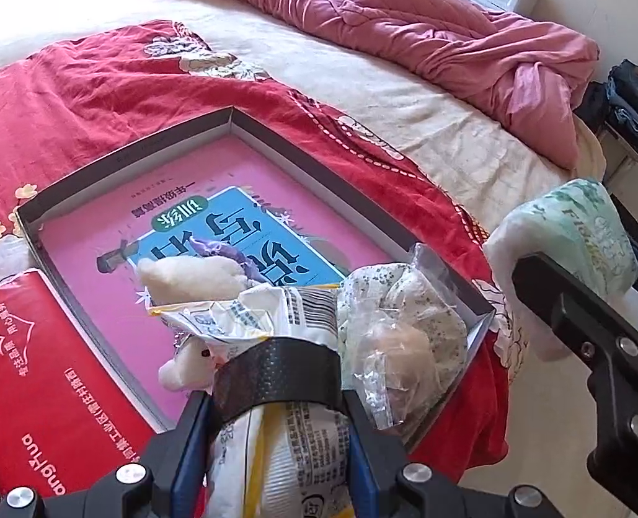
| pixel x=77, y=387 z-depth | 12.2 cm |
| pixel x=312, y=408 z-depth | 9.2 cm |
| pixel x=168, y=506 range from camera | 6.1 cm |
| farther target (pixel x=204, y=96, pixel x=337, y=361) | Pixel x=204, y=96 |
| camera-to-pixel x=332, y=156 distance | 38.6 cm |
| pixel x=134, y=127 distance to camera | 35.1 cm |
